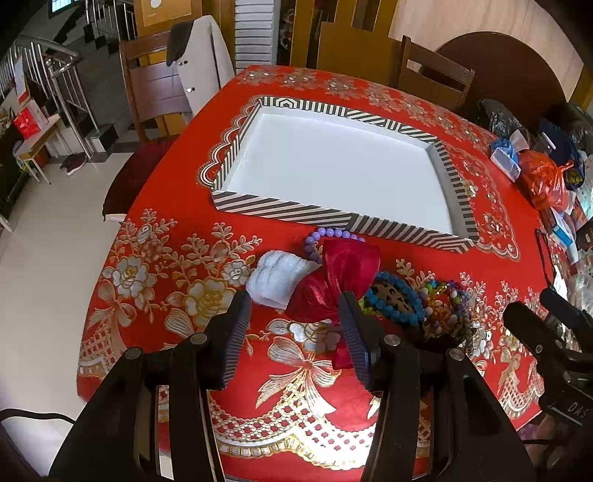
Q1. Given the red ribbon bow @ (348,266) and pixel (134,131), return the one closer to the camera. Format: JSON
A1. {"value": "red ribbon bow @ (348,266)"}

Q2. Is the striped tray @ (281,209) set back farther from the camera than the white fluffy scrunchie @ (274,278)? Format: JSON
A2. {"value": true}

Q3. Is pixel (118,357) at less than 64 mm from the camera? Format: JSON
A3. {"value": false}

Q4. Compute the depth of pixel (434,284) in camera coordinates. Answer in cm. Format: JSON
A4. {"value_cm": 22.2}

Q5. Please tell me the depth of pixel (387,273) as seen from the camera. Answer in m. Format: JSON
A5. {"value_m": 0.223}

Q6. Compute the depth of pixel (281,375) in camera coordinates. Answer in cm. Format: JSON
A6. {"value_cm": 17.7}

